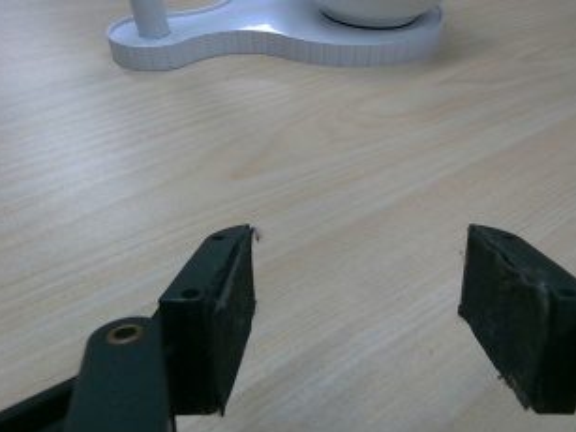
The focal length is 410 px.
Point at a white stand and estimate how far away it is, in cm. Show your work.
Pixel: (280, 29)
Edges: (107, 35), (438, 35)
Apparent size = 438 − 107 = 331 px
Physical size ≈ 22.5 cm
Distance from the camera = focal length × physical size / apparent size = 410 × 22.5 / 331 = 27.9 cm
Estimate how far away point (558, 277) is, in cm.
7.4
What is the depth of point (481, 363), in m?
0.13
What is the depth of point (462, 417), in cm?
11.8
